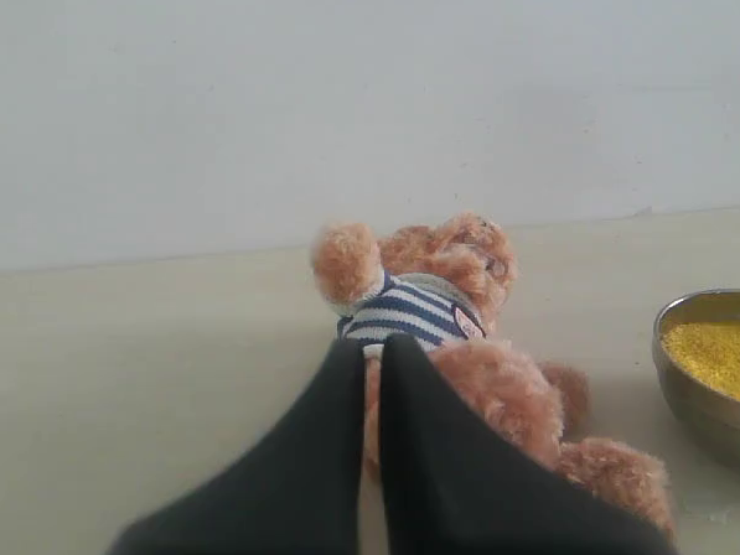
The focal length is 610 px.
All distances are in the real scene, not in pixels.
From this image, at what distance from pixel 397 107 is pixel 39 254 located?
0.442 metres

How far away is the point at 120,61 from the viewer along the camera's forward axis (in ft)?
2.013

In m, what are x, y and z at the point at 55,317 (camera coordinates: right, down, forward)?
(-0.311, 0.039, 0.612)

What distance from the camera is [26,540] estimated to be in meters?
0.370

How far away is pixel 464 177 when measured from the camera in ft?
2.351

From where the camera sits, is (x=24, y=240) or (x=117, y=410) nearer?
(x=117, y=410)

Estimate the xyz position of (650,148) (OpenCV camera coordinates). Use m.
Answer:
(0.333, -0.154, 0.724)

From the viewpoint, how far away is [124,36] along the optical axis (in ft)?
1.977

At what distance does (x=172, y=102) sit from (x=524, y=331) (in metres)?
0.426

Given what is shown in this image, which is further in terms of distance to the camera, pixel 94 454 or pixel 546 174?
pixel 546 174

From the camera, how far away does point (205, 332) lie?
56.6 centimetres

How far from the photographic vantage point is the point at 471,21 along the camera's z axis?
0.629 m

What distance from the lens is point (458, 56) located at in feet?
2.116

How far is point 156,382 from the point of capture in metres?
0.504

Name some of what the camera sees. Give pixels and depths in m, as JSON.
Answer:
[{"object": "millet", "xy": [724, 358], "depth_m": 0.422}, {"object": "teddy bear", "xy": [436, 311], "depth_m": 0.376}]

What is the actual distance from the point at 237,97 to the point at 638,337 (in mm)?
456

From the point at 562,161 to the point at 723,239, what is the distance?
191 mm
